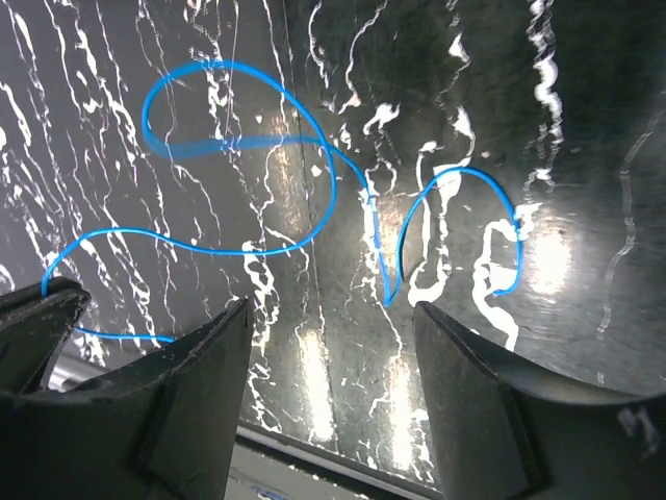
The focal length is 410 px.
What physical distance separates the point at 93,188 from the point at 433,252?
307mm

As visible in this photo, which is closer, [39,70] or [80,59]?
[80,59]

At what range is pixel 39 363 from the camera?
175 millimetres

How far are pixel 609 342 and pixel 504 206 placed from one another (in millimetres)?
91

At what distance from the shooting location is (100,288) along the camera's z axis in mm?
431

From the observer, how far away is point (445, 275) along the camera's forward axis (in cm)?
23.9

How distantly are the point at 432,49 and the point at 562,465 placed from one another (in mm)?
186

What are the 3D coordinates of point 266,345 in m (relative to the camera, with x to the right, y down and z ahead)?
(-0.059, 0.076, 0.342)

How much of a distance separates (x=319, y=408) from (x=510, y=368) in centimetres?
28.8

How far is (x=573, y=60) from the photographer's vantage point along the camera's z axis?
0.558ft

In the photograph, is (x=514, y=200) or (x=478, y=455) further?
(x=514, y=200)

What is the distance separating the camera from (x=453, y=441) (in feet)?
0.326

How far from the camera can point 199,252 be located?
33.2 centimetres

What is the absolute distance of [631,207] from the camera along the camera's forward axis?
18.2 centimetres

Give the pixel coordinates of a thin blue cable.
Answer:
(221, 65)

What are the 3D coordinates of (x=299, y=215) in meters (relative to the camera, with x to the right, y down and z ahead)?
(-0.025, -0.026, 0.270)

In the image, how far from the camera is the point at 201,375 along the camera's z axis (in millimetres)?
90

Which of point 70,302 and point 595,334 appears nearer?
point 70,302
